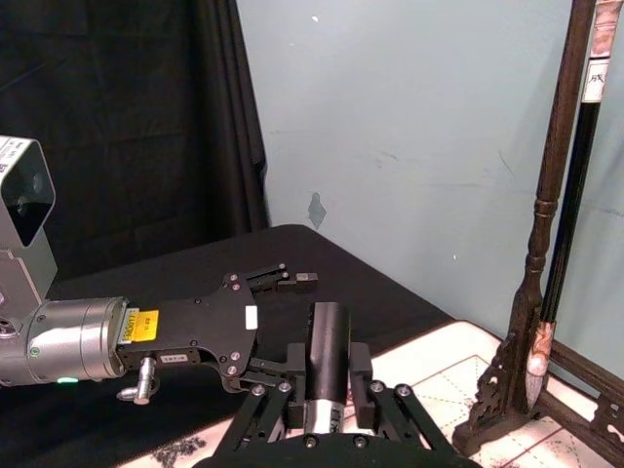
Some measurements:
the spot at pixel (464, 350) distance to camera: 41.1 centimetres
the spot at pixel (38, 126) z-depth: 67.1 centimetres
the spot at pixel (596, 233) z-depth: 31.4 centimetres
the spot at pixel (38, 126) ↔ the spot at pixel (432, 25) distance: 66.5 centimetres
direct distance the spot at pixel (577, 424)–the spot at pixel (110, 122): 81.9 centimetres
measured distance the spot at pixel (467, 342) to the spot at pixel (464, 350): 1.4 centimetres
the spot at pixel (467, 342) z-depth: 42.2 centimetres
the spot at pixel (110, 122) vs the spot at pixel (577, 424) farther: the spot at pixel (110, 122)
